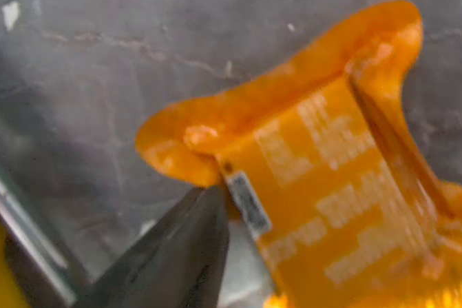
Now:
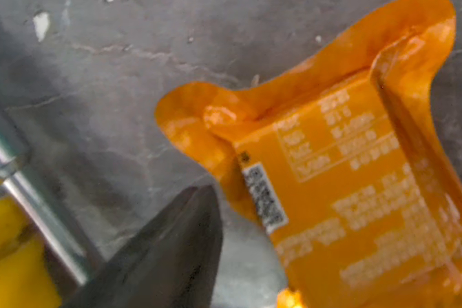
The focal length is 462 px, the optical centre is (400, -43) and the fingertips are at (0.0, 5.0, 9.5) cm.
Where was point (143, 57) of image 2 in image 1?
[115, 46]
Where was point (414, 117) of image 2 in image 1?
[387, 116]
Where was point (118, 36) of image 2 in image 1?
[90, 25]
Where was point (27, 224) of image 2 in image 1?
out of view
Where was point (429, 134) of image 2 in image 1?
[402, 130]
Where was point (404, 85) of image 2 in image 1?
[377, 86]
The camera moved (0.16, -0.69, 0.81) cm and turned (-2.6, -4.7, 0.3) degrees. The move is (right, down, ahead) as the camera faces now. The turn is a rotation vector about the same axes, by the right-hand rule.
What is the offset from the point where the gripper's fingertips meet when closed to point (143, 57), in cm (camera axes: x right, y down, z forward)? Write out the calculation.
In image 1: (115, 46)
Lens distortion: small
Corrected for the turn = (115, 46) rotated by (2.6, 4.7, -0.3) degrees = (167, 22)
Parallax in y = 22 - 57 = -35 px
Pixels from centre = 22 - (-43) = 65 px
Depth = (focal length * move down - pixels from centre * move ahead) / parallax = (462 * (-0.69) - 65 * 0.81) / (-35) = (-318.78 - 52.65) / (-35) = -371.43 / (-35) = 10.6 cm
Right of the camera = (x - centre x) * depth / focal length = (143 - 400) * 10.6 / 462 = -5.9 cm
Down from the camera = (y - centre y) * depth / focal length = (57 - (-43)) * 10.6 / 462 = 2.3 cm
From the fingertips = (right, down, depth) - fingertips = (-5.9, 2.3, 10.6) - (0.0, 5.0, 9.5) = (-5.9, -2.7, 1.1) cm
Between the fingers? no
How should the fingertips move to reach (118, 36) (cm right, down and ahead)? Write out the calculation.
In image 1: (90, 25)
Lens distortion: small
Corrected for the turn = (90, 25) rotated by (2.6, 4.7, -0.3) degrees = (144, 2)
Parallax in y = 2 - 36 = -34 px
Pixels from centre = 2 - (-43) = 45 px
Depth = (focal length * move down - pixels from centre * move ahead) / parallax = (462 * (-0.69) - 45 * 0.81) / (-34) = (-318.78 - 36.45) / (-34) = -355.23 / (-34) = 10.4 cm
Right of the camera = (x - centre x) * depth / focal length = (118 - 400) * 10.4 / 462 = -6.3 cm
Down from the camera = (y - centre y) * depth / focal length = (36 - (-43)) * 10.4 / 462 = 1.8 cm
From the fingertips = (right, down, depth) - fingertips = (-6.3, 1.8, 10.4) - (0.0, 5.0, 9.5) = (-6.3, -3.2, 0.9) cm
Between the fingers? no
